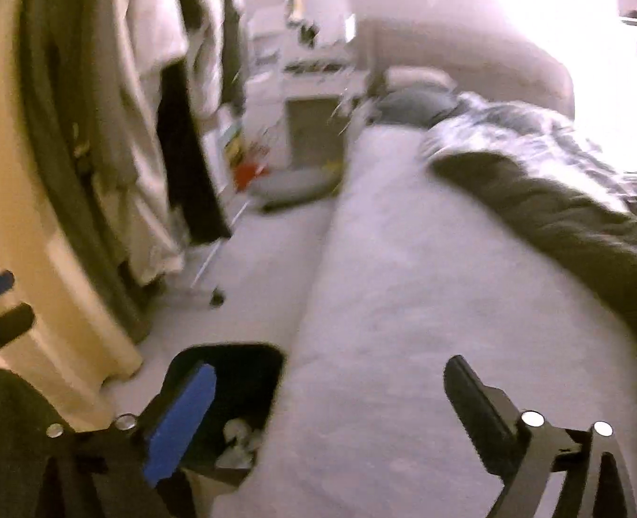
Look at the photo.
closer one (point x=481, y=71, point x=529, y=276) = point x=529, y=276
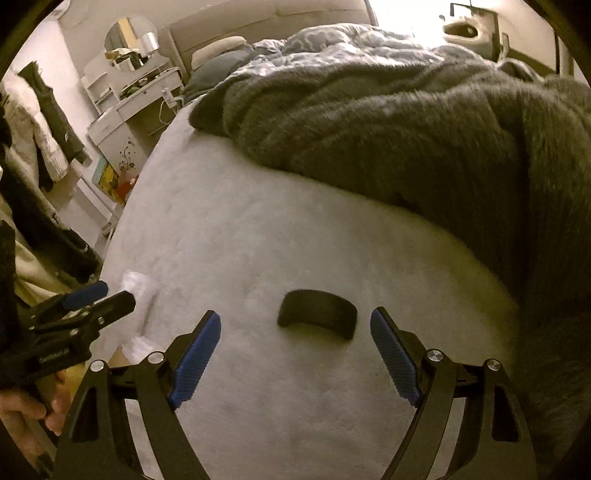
closer one (point x=199, y=275, point x=318, y=404) = point x=318, y=404
